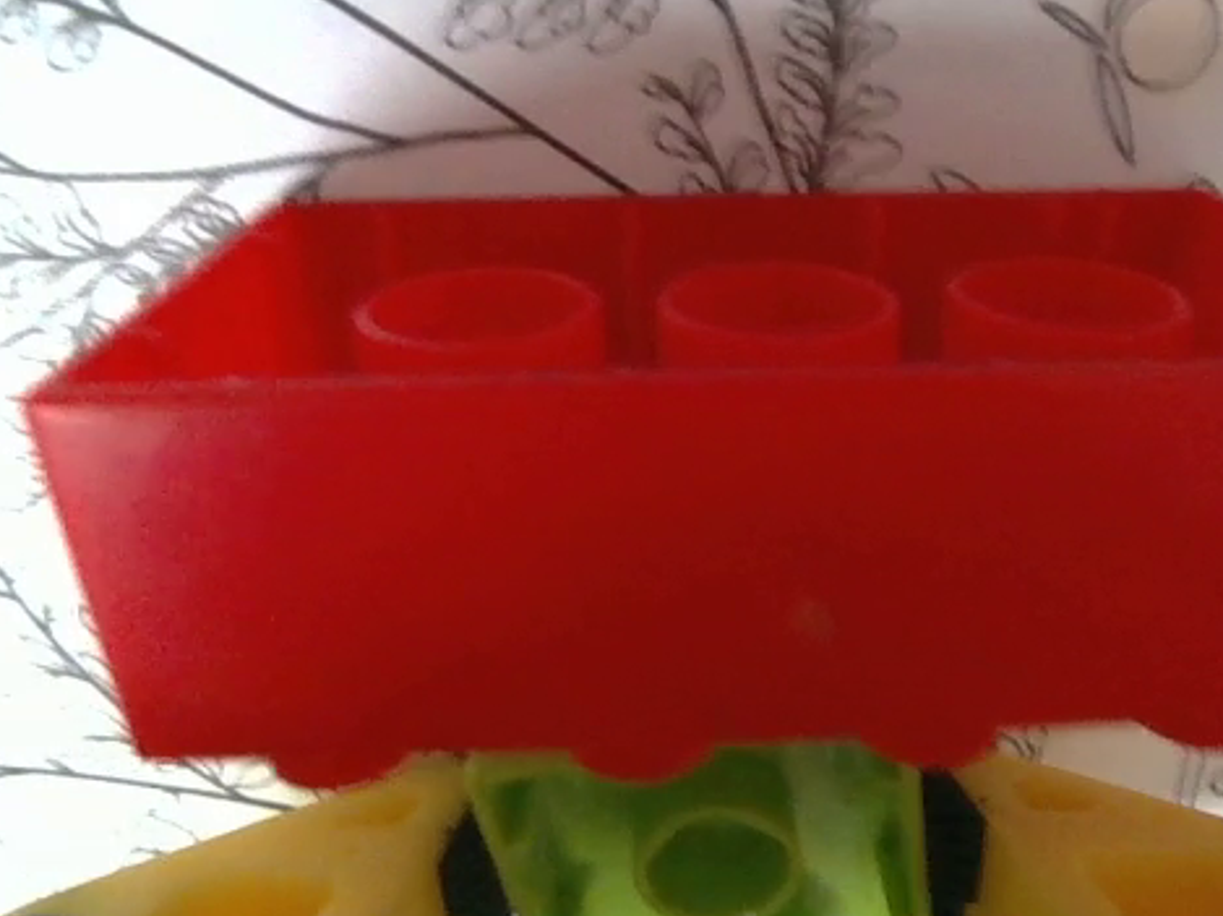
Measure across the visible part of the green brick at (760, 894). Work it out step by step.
Physical span ≈ 3.1 cm
Endpoints: (515, 905), (924, 888)
Span in the image = √((924 − 515)² + (905 − 888)²) = 409 px
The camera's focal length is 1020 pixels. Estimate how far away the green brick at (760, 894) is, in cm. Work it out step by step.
Distance from the camera = focal length × physical span / span in the image = 1020 × 3.1 / 409 = 7.7 cm
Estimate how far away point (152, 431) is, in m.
0.040
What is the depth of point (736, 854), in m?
0.074
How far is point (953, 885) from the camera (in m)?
0.079
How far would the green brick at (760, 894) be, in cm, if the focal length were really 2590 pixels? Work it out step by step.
Distance from the camera = focal length × physical span / span in the image = 2590 × 3.1 / 409 = 19.6 cm
